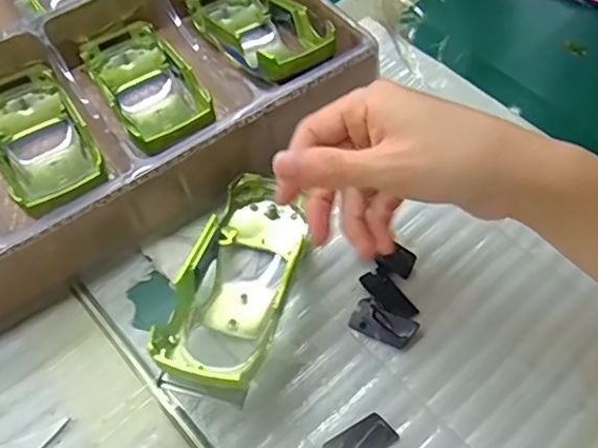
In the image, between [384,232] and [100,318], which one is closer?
[384,232]

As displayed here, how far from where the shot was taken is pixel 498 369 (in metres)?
0.303

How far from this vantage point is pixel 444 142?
0.827 ft

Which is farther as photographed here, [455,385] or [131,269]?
[131,269]

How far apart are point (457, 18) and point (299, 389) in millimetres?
306

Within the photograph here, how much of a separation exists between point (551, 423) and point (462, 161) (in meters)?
0.142

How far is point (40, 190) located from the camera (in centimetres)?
36.1

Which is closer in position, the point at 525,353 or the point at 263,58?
the point at 525,353

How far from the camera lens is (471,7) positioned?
45.7 cm

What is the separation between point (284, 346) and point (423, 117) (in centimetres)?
13.8

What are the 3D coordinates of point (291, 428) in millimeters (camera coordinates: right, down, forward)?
(-4, 101, 291)

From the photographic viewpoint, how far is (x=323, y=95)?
1.158ft

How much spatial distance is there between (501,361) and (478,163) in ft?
0.379

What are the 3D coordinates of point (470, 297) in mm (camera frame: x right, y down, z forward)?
(93, 40, 319)

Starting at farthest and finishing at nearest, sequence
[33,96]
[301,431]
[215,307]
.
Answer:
[33,96] > [215,307] > [301,431]

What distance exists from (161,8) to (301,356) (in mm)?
251

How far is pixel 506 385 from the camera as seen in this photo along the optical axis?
299 mm

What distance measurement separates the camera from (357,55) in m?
0.357

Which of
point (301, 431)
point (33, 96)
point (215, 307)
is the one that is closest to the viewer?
point (301, 431)

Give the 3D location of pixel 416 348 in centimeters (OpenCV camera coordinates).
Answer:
(6.2, 6.6, 30.9)

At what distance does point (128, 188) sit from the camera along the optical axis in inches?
12.36

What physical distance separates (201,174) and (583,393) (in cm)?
23.3

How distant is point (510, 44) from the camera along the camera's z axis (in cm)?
43.9
